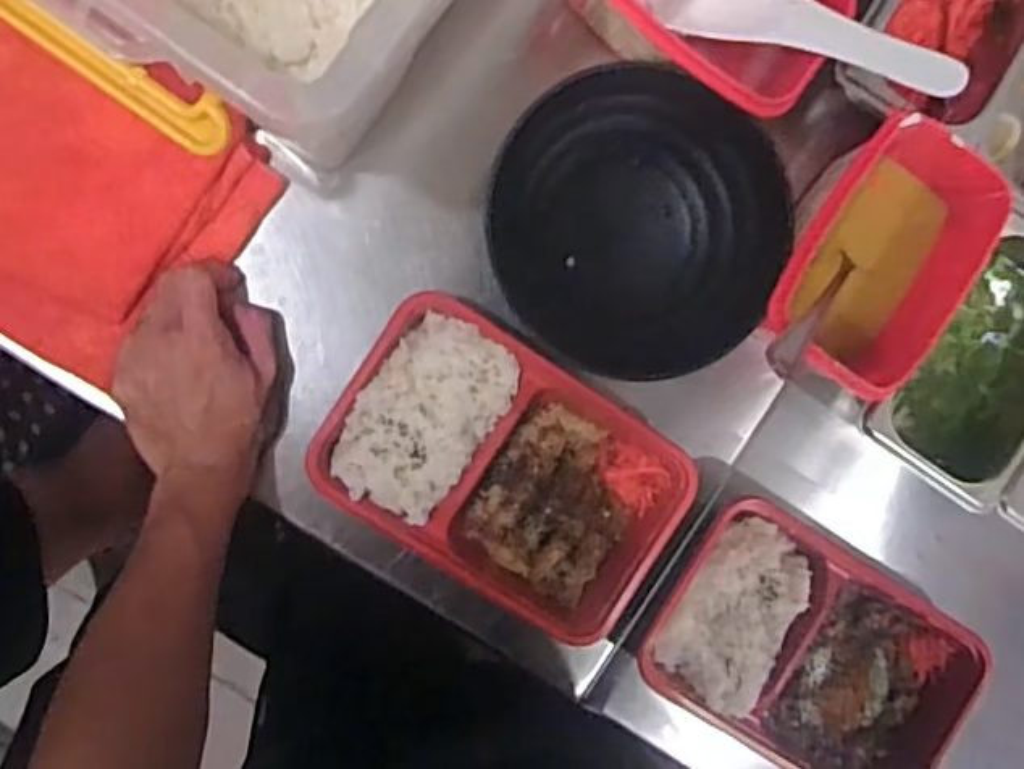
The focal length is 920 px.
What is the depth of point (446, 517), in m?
0.558
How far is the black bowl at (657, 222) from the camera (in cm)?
58.2
